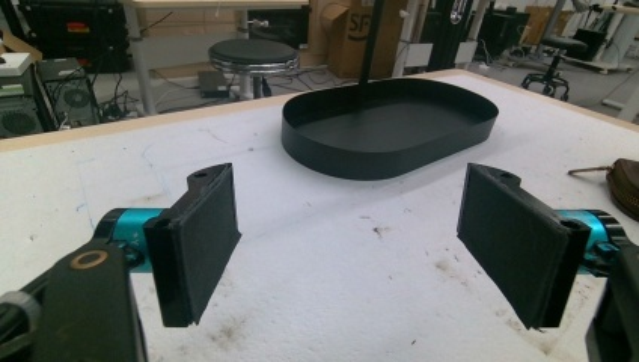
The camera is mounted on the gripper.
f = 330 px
Find the black oval tray. Give the pixel, then the depth in m.
(392, 125), 0.43 metres

How much distance lies between point (169, 100) and point (166, 55), point to point, in m? Tell me briefly.
distance from point (169, 100) to point (166, 55) is roughly 0.32 metres

